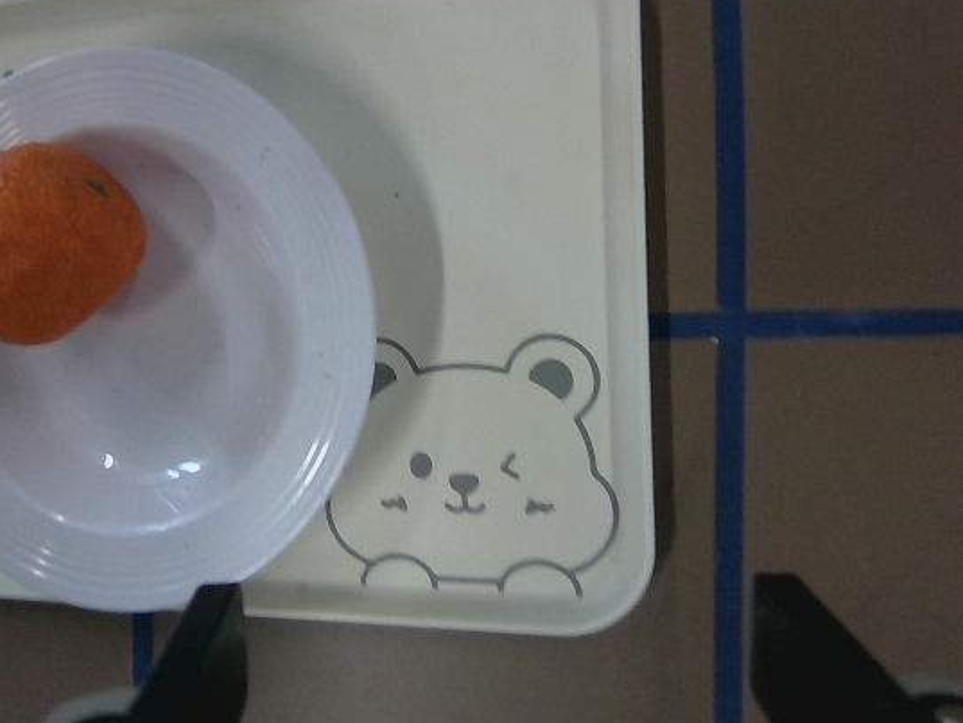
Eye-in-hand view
1. Is the fingertip distance to the orange at (38,237) shorter than 12 inches?
yes
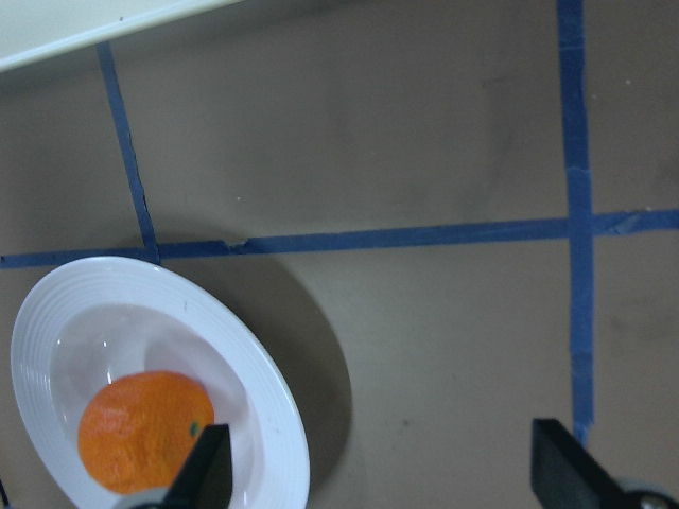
2. Is the fingertip distance to the orange at (142,423) shorter than 4 inches?
no
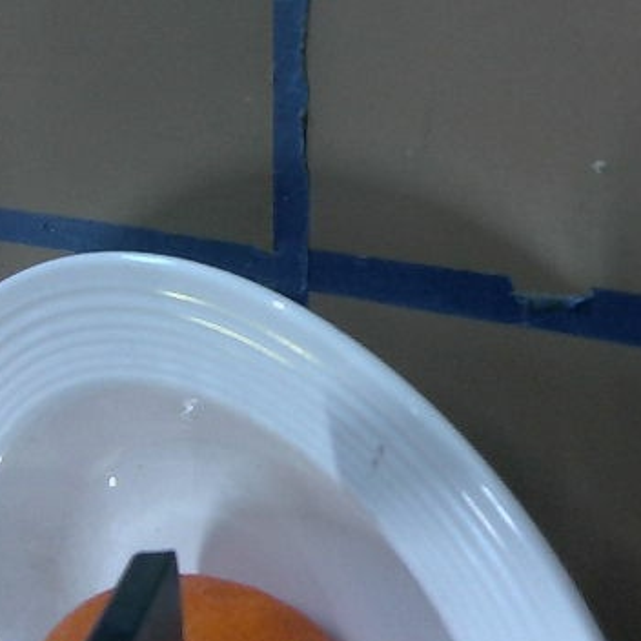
3. Is the fingertip distance to the white round plate at (117,406) shorter than 1 inch?
no
